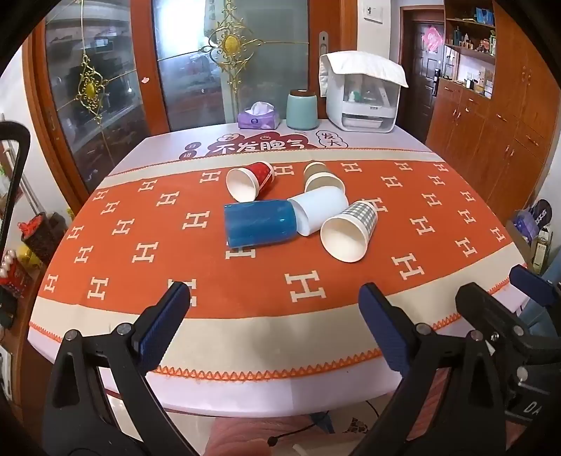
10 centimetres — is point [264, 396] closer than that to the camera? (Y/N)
N
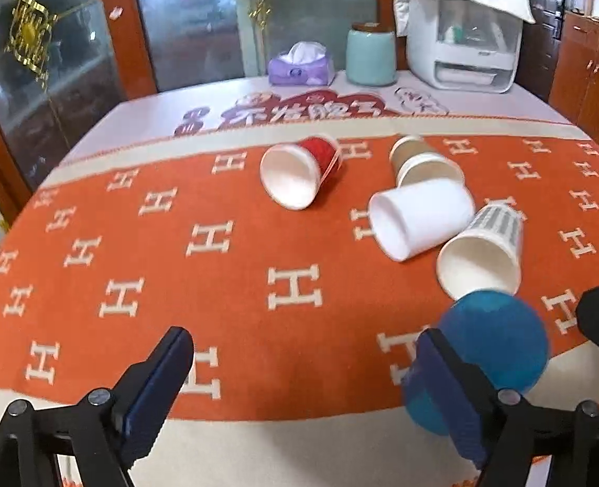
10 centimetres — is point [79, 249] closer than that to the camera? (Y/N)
N
